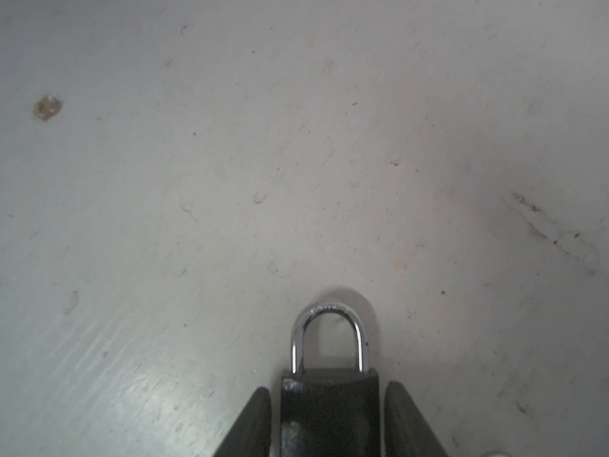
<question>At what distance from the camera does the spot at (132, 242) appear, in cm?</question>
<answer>about 11.3 centimeters</answer>
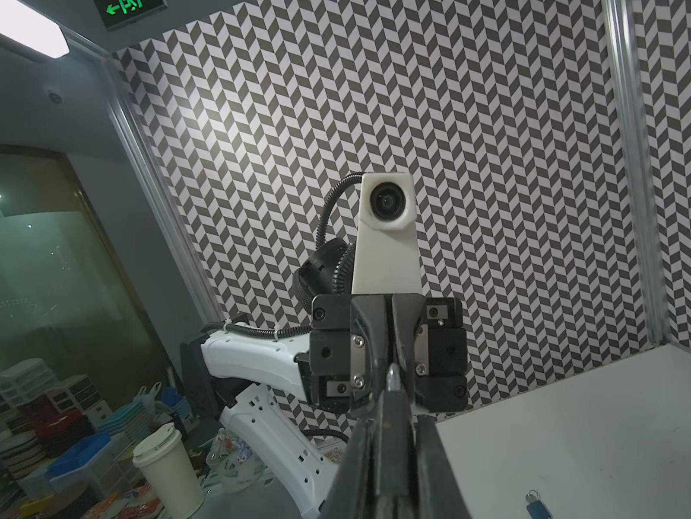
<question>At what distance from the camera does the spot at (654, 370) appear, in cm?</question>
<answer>about 52.0 centimeters</answer>
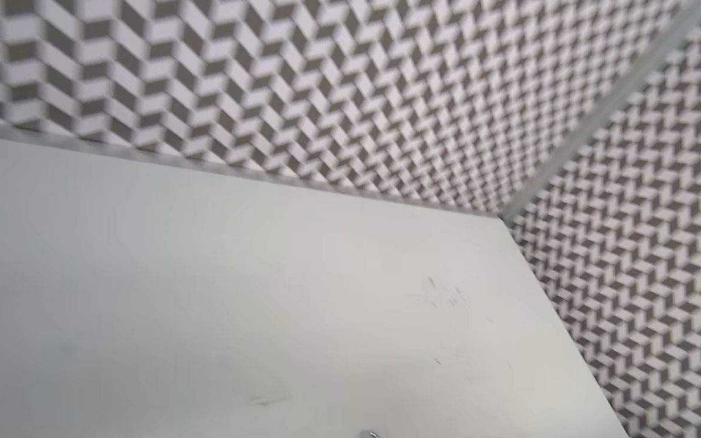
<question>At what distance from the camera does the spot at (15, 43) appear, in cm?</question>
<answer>about 44.4 centimeters</answer>
